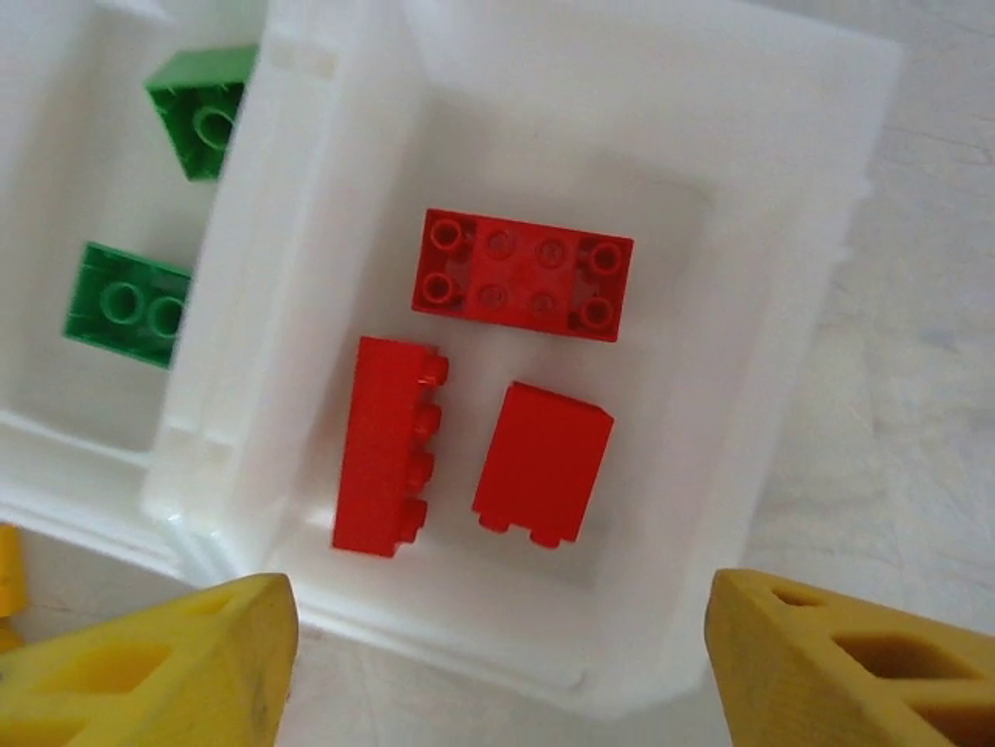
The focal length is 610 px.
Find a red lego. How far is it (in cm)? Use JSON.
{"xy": [544, 279], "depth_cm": 18.3}
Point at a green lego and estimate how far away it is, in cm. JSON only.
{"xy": [195, 89], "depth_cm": 18.6}
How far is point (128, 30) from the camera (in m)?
0.205
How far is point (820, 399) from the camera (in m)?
0.202
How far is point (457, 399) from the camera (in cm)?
20.8
